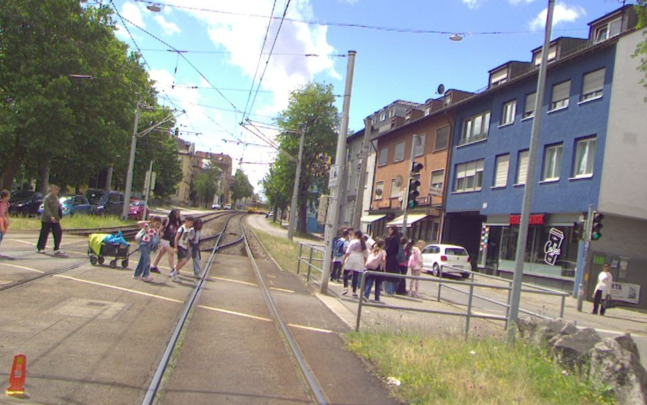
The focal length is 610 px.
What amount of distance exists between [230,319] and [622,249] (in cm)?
2139

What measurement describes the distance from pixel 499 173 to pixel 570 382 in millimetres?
27309

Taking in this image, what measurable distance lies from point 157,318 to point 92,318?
887mm

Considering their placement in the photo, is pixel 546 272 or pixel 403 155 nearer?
pixel 546 272

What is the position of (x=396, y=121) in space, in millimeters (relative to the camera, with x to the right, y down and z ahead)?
(6041, -6425, 51275)

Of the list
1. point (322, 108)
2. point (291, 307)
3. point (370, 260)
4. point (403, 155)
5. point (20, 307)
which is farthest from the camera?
point (322, 108)

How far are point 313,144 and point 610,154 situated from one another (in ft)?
122

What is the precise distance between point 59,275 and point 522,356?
29.0 ft

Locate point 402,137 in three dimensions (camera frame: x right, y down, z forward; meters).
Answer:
(6.14, -4.83, 48.33)

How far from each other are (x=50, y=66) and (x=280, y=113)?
30494 mm

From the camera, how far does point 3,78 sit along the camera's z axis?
40.4 metres

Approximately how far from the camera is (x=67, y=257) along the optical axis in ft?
50.2

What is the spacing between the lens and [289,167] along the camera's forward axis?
214ft

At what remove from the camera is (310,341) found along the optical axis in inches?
325

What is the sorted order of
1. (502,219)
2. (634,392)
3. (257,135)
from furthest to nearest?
(257,135)
(502,219)
(634,392)

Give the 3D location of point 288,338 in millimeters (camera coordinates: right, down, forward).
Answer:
(-482, 1815, 8381)

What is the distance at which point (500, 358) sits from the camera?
7.46 meters

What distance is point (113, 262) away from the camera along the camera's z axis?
15.4m

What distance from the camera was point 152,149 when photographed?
71554 mm

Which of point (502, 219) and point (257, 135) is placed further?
point (257, 135)

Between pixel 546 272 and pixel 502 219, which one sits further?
pixel 502 219

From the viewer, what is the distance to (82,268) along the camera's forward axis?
13.5 metres

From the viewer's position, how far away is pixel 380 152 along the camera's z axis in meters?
53.2
